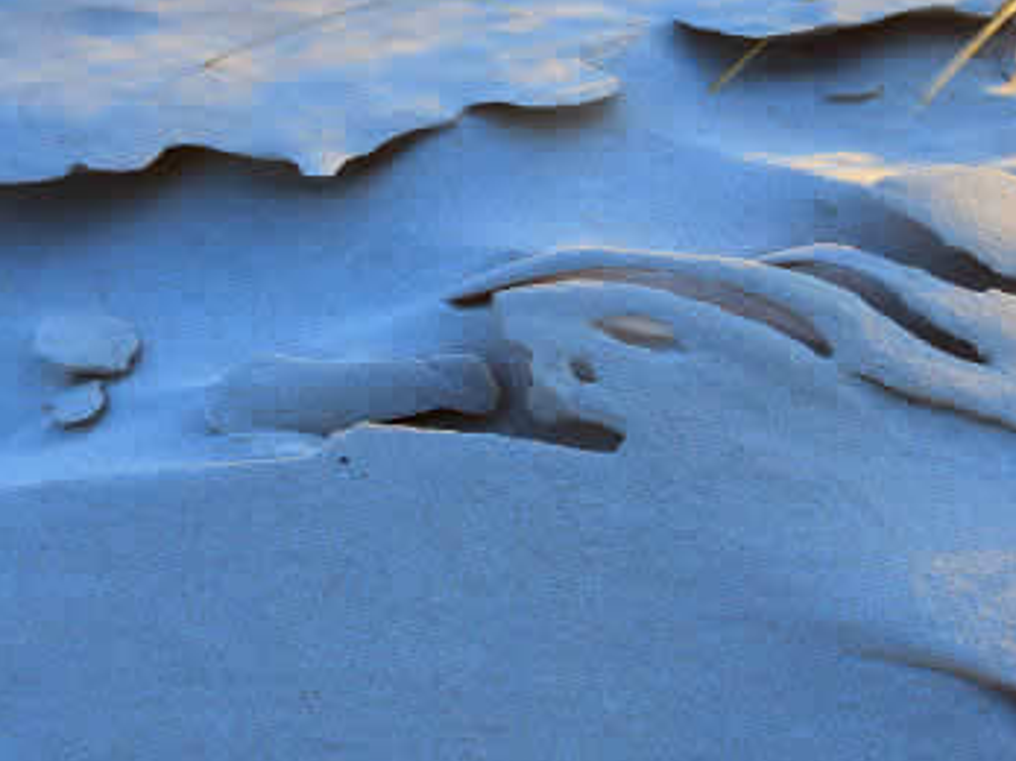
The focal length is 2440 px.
<question>From end to end, how long is the small sand crust fragment @ (x=349, y=393)?</question>
<answer>I make the small sand crust fragment @ (x=349, y=393) about 0.130 m.</answer>
<question>the depth at the small sand crust fragment @ (x=349, y=393)?</question>
<answer>Somewhere near 1.097 m.</answer>
